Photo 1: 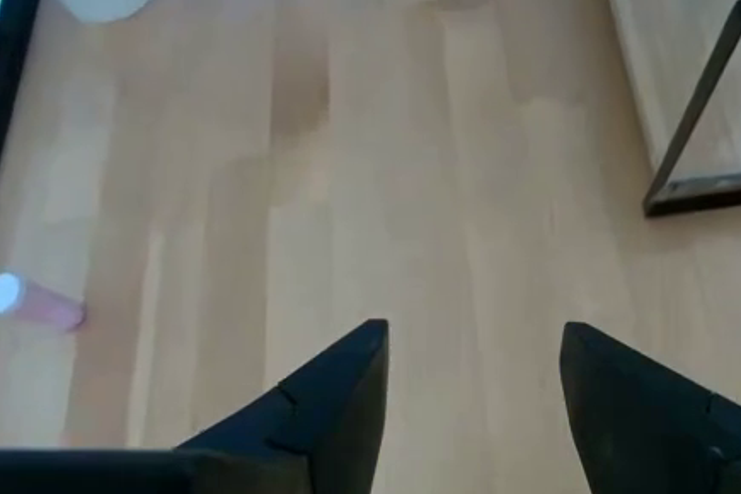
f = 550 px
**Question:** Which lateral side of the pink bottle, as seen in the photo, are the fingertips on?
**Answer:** right

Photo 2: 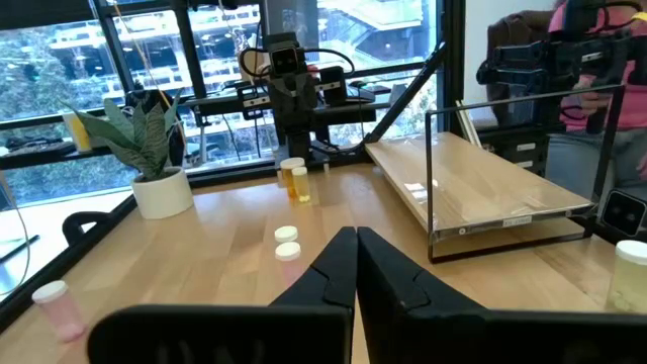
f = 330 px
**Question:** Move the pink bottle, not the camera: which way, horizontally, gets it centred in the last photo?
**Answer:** right

